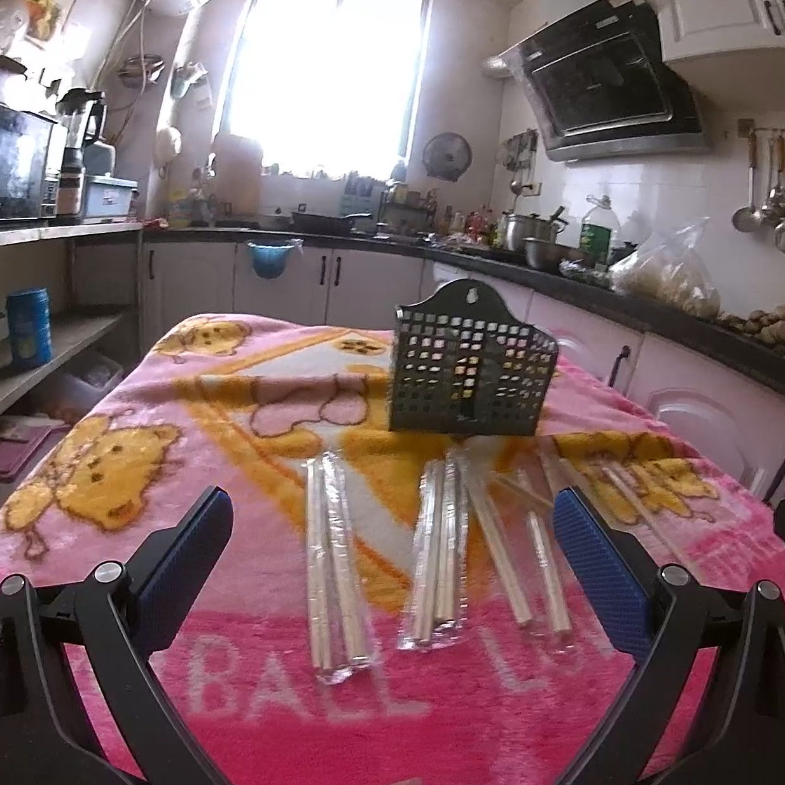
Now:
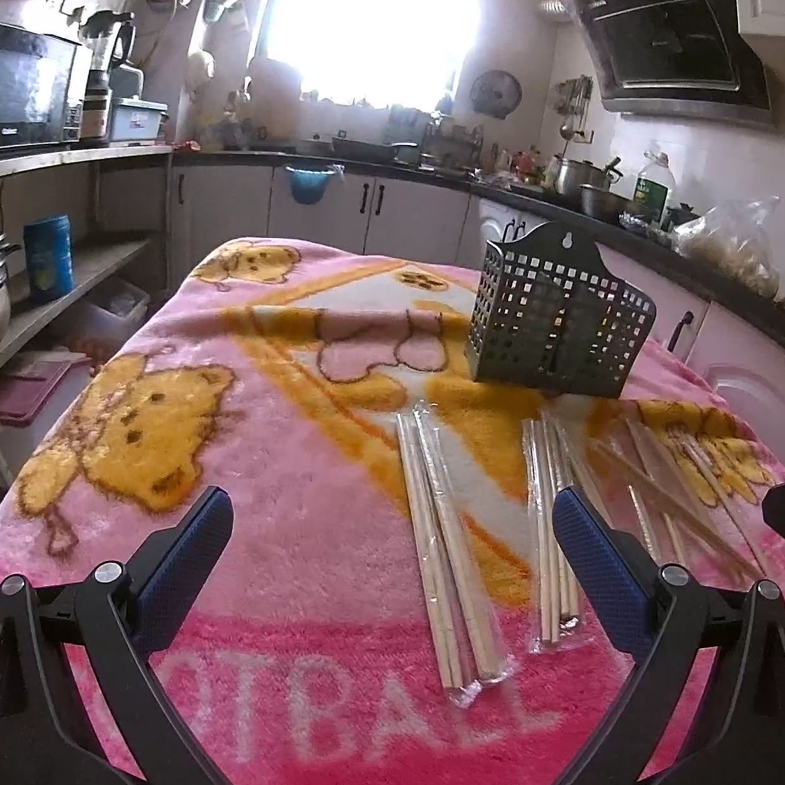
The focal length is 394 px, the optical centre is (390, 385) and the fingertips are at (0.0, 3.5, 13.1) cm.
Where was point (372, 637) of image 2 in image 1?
[260, 626]
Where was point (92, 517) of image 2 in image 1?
[61, 533]
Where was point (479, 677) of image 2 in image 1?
[348, 663]
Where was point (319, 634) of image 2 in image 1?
[219, 620]
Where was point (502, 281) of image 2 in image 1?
[401, 340]
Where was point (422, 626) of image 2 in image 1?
[303, 620]
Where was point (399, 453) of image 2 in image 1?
[305, 490]
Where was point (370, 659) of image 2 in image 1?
[257, 641]
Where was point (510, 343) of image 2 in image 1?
[417, 395]
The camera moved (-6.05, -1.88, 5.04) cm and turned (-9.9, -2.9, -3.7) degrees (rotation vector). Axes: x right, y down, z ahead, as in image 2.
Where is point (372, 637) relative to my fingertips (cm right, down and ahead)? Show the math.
Same point in image 1: (260, 626)
Lens distortion: too large to triangulate
Depth by eye ≈ 15.0 cm
Right of the camera ≈ -0.8 cm
Down from the camera ≈ 11.3 cm
From the fingertips = (right, down, depth) - fingertips = (-0.8, 11.3, 15.0) - (0.0, 3.5, 13.1) = (-0.8, 7.8, 1.9) cm
Would the fingertips close on that exact spot? no
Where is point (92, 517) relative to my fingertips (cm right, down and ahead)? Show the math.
Same point in image 1: (61, 533)
Lens distortion: too large to triangulate
Depth by eye ≈ 16.2 cm
Right of the camera ≈ -16.5 cm
Down from the camera ≈ 7.3 cm
From the fingertips = (right, down, depth) - fingertips = (-16.5, 7.3, 16.2) - (0.0, 3.5, 13.1) = (-16.5, 3.8, 3.1) cm
Would the fingertips close on that exact spot? no
